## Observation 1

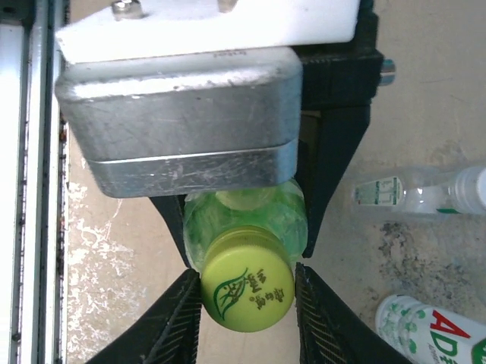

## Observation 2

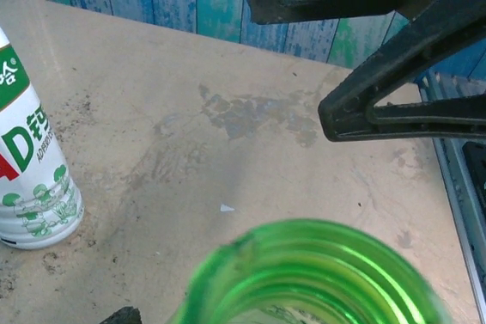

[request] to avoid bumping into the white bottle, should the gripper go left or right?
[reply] right
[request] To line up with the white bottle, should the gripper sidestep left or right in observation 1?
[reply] right
